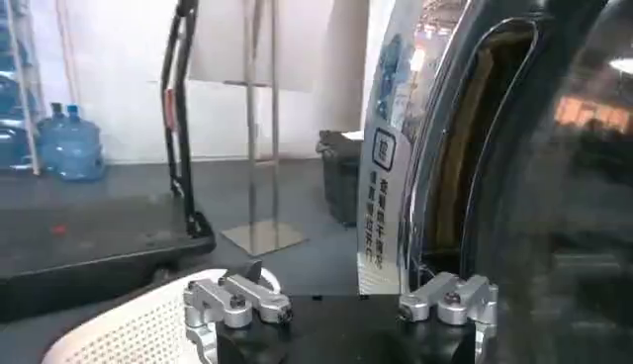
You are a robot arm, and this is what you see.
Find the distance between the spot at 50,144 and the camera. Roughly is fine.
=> 2.1 m.
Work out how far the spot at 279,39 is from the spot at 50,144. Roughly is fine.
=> 1.8 m.
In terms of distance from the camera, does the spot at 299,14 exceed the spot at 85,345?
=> Yes.
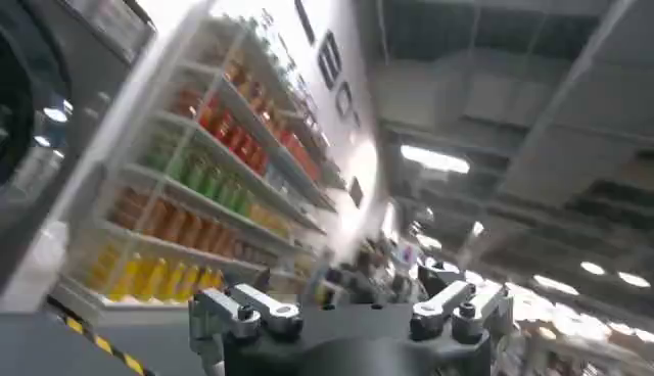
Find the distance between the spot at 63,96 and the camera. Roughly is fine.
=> 0.7 m.
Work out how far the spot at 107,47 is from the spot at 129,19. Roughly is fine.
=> 0.1 m.
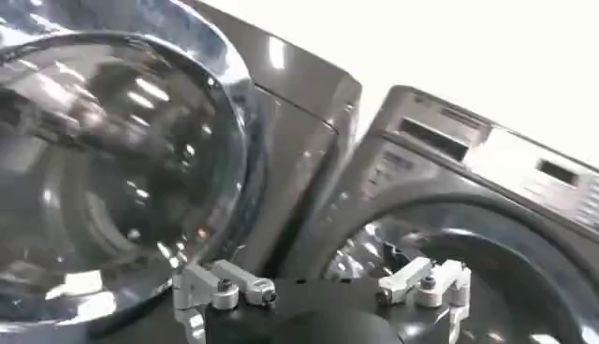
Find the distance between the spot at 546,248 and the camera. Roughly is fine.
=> 0.6 m.
